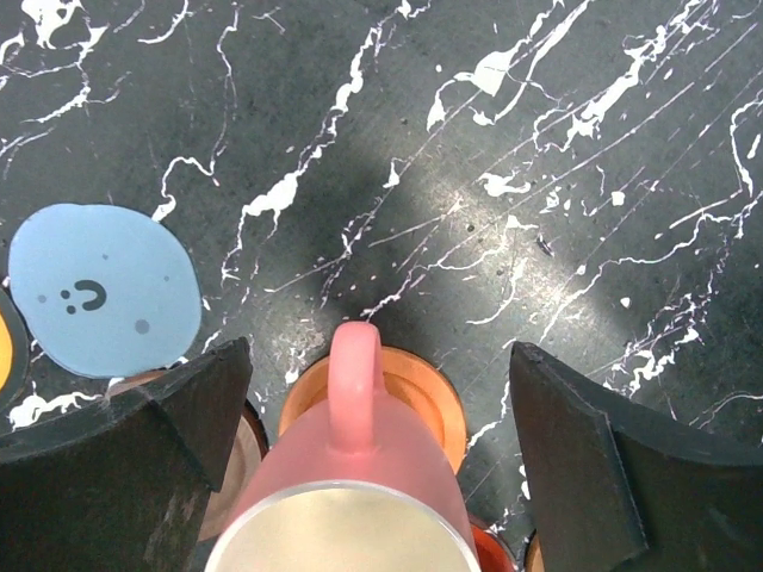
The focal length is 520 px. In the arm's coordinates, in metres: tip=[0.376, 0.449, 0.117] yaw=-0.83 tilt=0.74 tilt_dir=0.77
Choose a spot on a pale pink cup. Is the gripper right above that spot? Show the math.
Pale pink cup: pixel (358, 443)
Going straight down, the gripper lands at: (376, 349)
Error right in the image ≈ -0.004 m
Error up in the image ≈ -0.027 m
Image right, in the arm's axes = (cos(yaw), sin(yaw)) = (cos(-0.83), sin(-0.83)) = (0.675, -0.738)
Image up, in the arm's axes = (-sin(yaw), cos(yaw)) = (0.738, 0.675)
Move = error right · image right + error up · image up = -0.004 · (0.675, -0.738) + (-0.027) · (0.738, 0.675) = (-0.023, -0.015) m
Target = tip + move = (0.376, 0.449) + (-0.023, -0.015) = (0.353, 0.434) m
Distance to move = √((-0.023)² + (-0.015)²) = 0.027 m
Lined up (within 0.02 m)? 0.027 ≥ 0.02, so no
